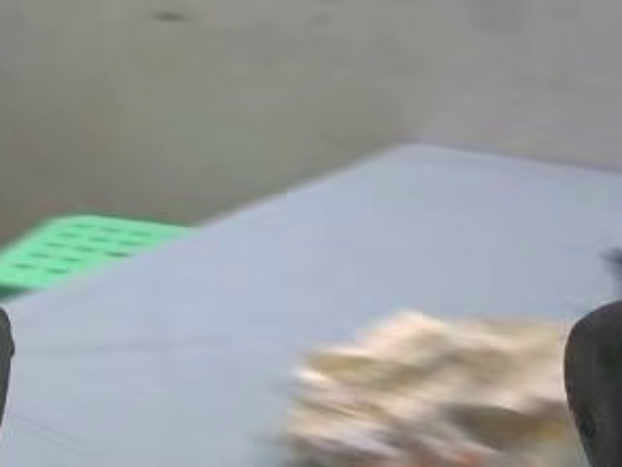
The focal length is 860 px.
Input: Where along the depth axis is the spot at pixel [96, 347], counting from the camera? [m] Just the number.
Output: 0.406
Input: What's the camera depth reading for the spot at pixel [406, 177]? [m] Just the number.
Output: 0.833
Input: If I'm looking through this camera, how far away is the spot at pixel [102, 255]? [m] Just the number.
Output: 0.931
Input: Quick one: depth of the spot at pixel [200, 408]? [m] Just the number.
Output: 0.361
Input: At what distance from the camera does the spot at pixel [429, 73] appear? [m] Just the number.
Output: 0.974
